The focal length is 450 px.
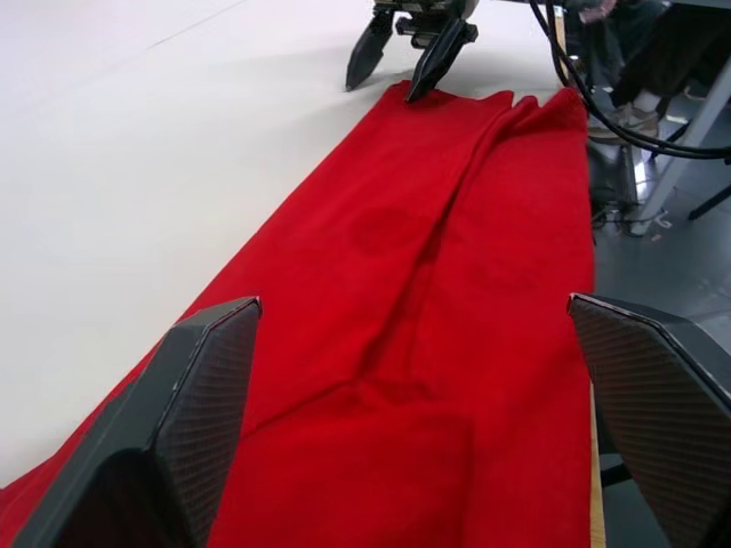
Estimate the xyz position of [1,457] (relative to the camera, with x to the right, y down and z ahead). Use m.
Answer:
(-0.111, 0.056, 0.135)

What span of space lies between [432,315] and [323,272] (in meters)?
0.052

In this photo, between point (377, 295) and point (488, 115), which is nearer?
point (377, 295)

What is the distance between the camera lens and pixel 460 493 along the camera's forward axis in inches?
5.24

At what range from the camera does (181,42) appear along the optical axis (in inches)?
16.37

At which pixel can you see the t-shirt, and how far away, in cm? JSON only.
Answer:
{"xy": [435, 297], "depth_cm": 19.3}

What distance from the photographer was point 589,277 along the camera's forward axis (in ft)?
0.626

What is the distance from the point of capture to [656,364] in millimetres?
72

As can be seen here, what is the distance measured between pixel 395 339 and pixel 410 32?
0.285 m

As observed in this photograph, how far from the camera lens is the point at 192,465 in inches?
2.48

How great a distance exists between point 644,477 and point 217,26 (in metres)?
0.515

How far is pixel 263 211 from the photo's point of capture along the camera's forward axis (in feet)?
0.758

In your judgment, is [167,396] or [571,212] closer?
[167,396]

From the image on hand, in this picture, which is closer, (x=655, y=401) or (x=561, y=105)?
(x=655, y=401)

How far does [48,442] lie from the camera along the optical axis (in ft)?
0.456

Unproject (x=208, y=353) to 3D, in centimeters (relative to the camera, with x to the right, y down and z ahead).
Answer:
(-2.5, 1.3, 7.1)

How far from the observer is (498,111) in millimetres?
320

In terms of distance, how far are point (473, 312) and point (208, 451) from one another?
0.415ft
